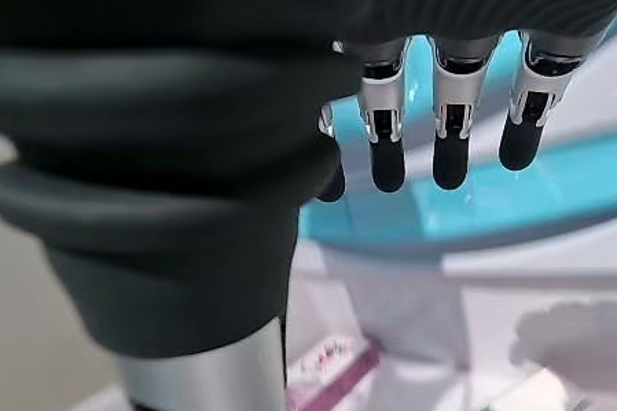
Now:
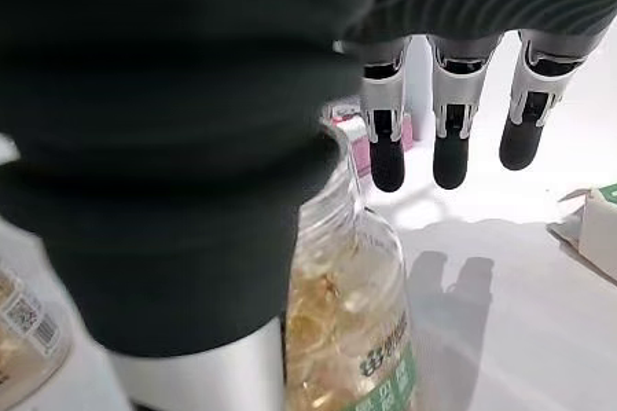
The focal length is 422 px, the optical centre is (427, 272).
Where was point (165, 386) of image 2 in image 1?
on the gripper
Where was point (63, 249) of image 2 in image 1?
on the gripper
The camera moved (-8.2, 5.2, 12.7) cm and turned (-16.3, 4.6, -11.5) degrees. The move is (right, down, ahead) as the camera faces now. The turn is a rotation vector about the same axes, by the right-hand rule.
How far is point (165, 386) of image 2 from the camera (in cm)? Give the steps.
In image 1: it moves with the camera, so can't triangulate
Depth ≈ 5.5 cm
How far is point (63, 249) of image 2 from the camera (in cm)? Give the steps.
In image 1: it moves with the camera, so can't triangulate
Depth ≈ 4.6 cm
